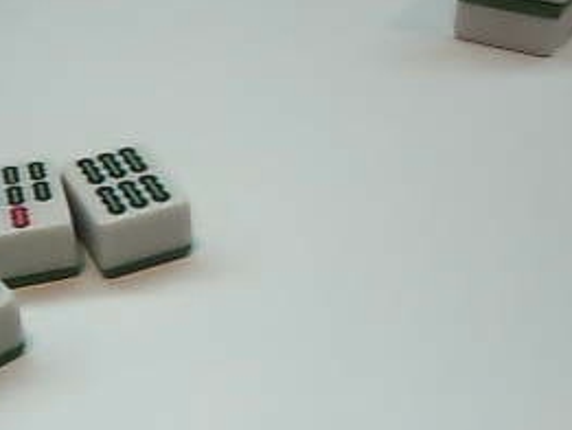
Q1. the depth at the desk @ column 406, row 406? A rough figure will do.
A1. That's 28 cm.

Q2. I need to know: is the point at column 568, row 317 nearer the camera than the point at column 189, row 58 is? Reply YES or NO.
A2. YES

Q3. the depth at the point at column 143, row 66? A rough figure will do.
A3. Somewhere near 45 cm.

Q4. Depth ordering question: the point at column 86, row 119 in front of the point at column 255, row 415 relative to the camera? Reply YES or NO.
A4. NO

